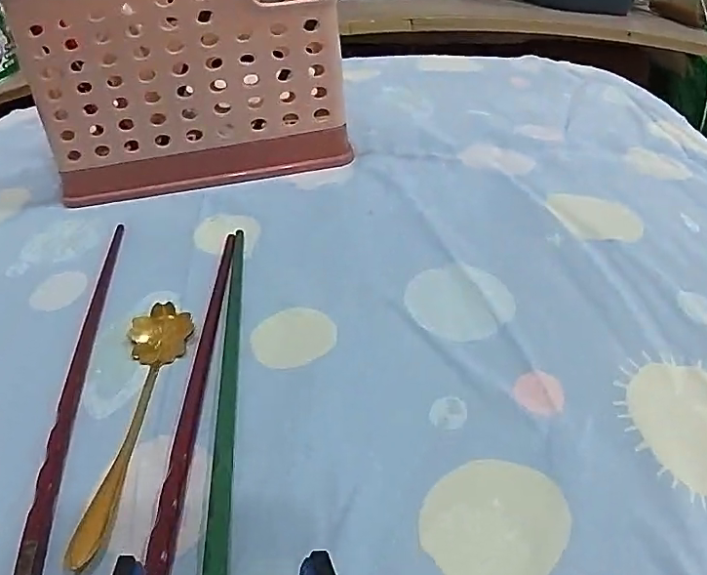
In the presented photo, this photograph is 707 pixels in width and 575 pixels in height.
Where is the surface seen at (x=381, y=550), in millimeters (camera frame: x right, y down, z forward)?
(10, 72, 159)

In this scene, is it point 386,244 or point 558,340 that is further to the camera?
point 386,244

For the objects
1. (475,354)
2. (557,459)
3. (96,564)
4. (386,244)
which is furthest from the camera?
(386,244)

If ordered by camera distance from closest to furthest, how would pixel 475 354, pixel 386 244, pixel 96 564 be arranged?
pixel 96 564 → pixel 475 354 → pixel 386 244

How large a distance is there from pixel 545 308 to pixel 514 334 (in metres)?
0.023

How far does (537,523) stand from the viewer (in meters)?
0.164

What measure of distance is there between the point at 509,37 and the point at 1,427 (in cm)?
69.3

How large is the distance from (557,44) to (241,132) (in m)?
0.524

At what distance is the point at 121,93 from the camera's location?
0.318 m

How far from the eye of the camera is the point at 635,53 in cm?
75.6

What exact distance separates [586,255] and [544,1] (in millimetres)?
659

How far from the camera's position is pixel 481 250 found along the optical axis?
0.911 feet

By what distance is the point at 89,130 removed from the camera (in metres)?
0.329

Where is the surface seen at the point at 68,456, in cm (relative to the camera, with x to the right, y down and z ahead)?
(-9.9, 5.7, 18.9)

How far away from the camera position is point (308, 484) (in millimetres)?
178

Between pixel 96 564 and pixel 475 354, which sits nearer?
pixel 96 564

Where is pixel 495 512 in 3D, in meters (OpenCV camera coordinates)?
(0.044, 0.064, 0.168)

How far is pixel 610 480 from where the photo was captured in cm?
17.5

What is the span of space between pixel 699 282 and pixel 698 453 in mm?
108

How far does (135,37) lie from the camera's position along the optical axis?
0.984 ft

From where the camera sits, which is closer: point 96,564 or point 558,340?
point 96,564

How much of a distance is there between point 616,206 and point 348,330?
0.183 m

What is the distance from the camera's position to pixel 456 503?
0.561ft
